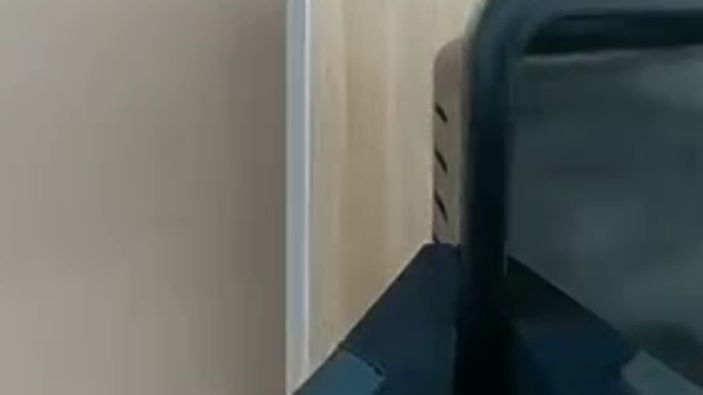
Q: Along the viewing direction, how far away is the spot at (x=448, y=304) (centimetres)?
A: 8.7
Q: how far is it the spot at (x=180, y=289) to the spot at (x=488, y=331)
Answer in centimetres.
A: 11.7
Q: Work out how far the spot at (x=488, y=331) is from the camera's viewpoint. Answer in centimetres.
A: 8.8
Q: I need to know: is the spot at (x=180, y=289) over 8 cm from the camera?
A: Yes.
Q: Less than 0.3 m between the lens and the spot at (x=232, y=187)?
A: Yes.
